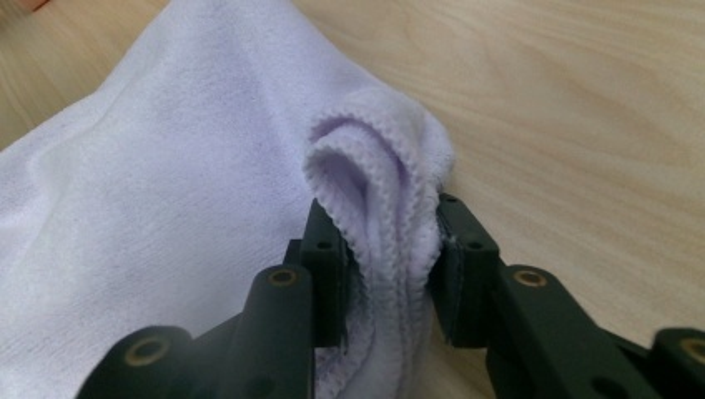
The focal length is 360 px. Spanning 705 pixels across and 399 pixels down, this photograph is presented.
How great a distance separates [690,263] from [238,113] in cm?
16.6

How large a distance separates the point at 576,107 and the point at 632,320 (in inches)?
2.79

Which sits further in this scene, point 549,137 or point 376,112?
point 549,137

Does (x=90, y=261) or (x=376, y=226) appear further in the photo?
(x=90, y=261)

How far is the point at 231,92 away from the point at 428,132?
98mm

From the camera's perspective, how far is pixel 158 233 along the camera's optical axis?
0.140m

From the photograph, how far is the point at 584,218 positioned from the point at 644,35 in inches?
3.05

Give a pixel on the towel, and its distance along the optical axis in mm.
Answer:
[383,225], 83 mm

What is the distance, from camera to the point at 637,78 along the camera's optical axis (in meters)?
0.123

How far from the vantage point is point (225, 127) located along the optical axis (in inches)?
6.37

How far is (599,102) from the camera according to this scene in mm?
123

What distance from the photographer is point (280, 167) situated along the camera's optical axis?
0.146m

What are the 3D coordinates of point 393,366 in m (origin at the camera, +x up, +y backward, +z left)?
(-0.040, -0.086, -0.010)

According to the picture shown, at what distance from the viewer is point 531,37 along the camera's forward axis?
0.143 m

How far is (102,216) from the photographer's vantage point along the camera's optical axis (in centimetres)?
14.5

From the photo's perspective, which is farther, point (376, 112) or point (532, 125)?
point (532, 125)

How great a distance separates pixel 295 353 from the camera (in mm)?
52

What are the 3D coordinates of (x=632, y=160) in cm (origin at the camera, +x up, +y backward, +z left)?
(1.2, -11.2, -8.8)
